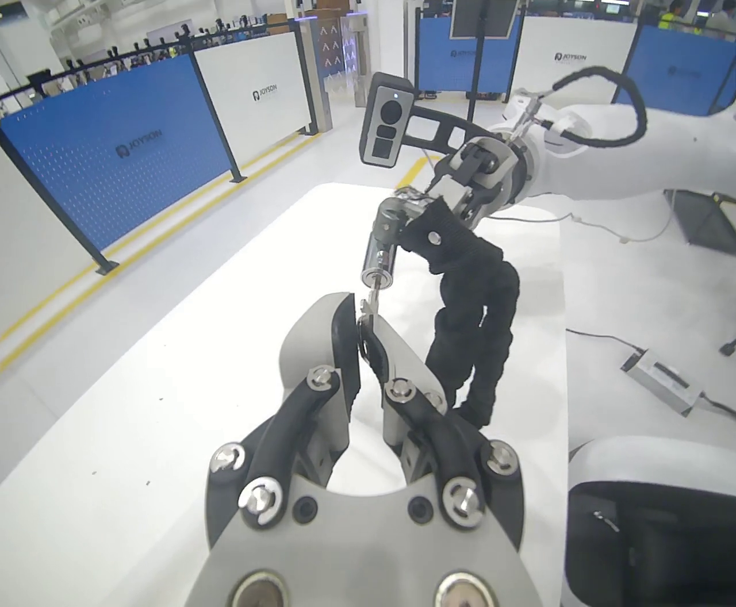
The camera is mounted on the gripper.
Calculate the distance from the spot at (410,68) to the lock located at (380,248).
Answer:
4.22 m
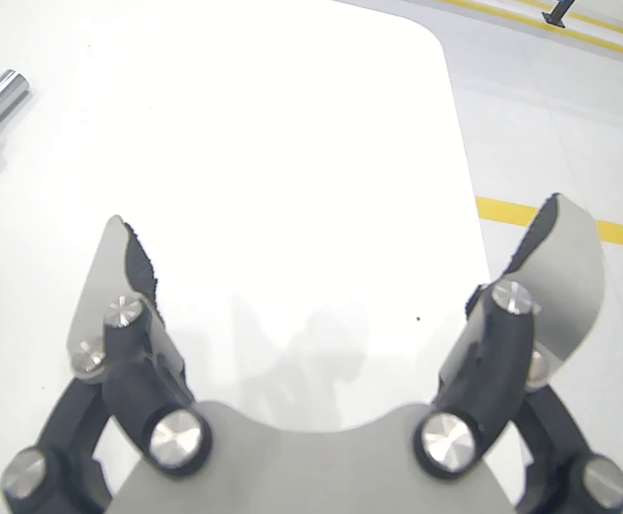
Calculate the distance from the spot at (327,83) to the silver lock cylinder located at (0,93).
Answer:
0.25 m
